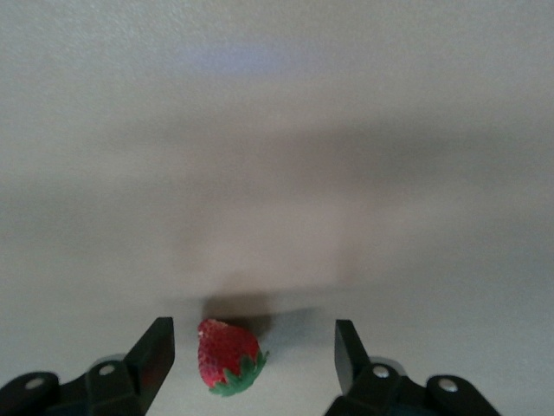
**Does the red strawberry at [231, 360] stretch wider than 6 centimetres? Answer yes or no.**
no

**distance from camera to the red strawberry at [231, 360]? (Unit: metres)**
0.155 metres

